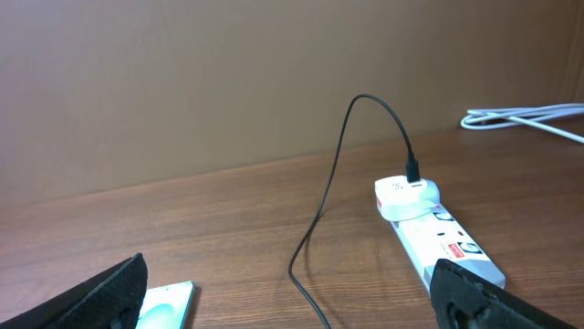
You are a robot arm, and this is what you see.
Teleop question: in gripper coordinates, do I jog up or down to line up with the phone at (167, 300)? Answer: Down.
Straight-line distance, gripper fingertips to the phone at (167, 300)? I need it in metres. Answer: 0.31m.
